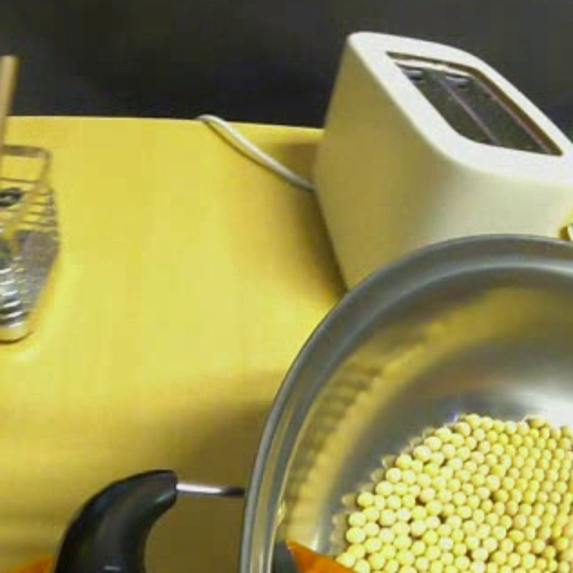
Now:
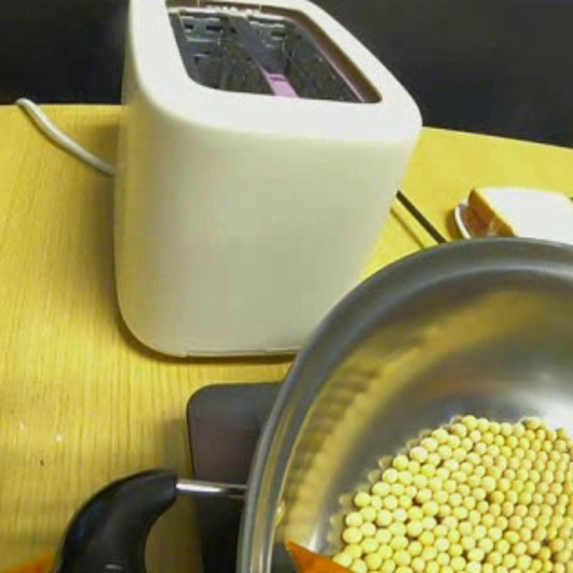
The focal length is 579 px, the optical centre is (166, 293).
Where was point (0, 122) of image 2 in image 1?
[192, 135]
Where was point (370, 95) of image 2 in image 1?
[549, 146]
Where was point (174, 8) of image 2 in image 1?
[393, 60]
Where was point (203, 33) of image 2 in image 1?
[415, 84]
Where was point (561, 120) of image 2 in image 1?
out of view
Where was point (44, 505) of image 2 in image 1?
hidden
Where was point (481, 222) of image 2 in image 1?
out of view
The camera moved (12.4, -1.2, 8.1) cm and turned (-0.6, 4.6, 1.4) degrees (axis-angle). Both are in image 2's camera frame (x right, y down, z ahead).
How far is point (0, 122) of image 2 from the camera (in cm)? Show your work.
Match in image 1: (192, 135)
Lens distortion: too large to triangulate
Depth by eye ≈ 48.0 cm
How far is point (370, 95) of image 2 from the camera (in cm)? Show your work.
Match in image 1: (549, 146)
Lens distortion: too large to triangulate
Depth by eye ≈ 21.9 cm
